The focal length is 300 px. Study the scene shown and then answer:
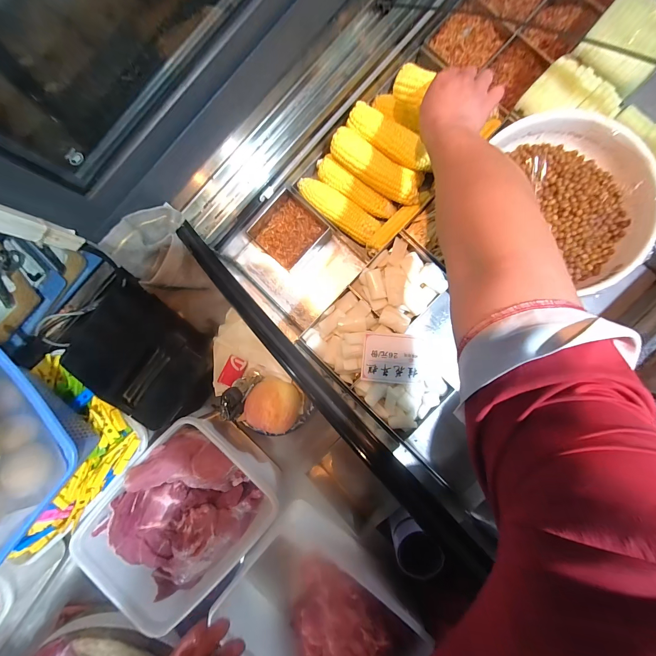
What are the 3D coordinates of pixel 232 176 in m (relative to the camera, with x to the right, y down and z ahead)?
(-0.168, -0.266, 0.528)

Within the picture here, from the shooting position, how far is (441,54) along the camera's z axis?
1.941 ft

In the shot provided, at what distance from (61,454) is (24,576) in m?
0.382

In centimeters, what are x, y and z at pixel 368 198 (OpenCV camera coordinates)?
(8.0, -25.7, 59.4)

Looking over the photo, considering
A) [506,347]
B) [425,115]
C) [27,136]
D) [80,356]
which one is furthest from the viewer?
[27,136]

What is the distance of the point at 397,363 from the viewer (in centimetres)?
47.8

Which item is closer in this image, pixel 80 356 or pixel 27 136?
pixel 80 356

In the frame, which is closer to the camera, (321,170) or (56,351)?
(56,351)

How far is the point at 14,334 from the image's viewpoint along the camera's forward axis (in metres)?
0.479

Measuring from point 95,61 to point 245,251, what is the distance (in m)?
0.411

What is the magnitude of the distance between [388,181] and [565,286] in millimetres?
410

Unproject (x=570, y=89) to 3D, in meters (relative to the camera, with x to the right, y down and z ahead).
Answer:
(0.360, -0.353, 0.444)

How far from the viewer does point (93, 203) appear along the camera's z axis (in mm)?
389

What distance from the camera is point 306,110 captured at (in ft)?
1.725

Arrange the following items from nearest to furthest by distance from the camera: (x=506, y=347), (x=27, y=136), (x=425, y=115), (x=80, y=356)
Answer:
(x=506, y=347) < (x=425, y=115) < (x=80, y=356) < (x=27, y=136)

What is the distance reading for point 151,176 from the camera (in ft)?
1.395

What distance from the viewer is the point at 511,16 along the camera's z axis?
580 mm

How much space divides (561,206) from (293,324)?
19.30 inches

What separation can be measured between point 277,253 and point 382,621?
68.1 centimetres

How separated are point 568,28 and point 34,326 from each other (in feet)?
3.565

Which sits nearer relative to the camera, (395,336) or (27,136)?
(395,336)

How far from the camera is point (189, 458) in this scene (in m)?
0.479

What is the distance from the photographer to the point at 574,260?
42.5 centimetres
